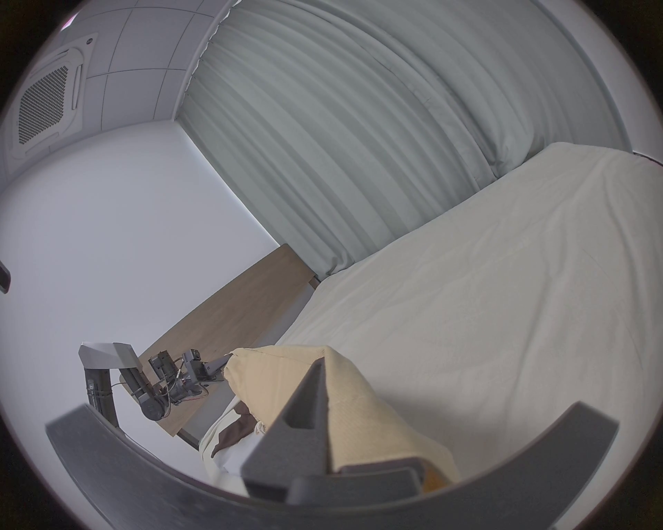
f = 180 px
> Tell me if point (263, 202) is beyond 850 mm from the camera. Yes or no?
Yes
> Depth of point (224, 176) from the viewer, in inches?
54.6 in
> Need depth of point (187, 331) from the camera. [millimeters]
785 mm
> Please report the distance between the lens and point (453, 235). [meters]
0.646 m
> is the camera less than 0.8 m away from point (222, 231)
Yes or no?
No
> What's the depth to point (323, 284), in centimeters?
145.4 cm
